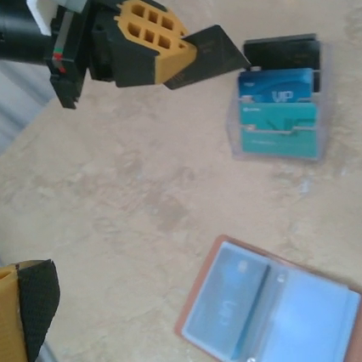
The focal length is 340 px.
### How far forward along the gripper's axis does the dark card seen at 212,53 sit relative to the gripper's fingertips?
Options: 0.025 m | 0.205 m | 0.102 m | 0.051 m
0.205 m

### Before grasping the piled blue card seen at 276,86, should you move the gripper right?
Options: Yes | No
Yes

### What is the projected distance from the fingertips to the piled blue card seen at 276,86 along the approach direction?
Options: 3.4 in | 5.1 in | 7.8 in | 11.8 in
11.8 in

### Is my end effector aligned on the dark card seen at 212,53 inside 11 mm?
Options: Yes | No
No

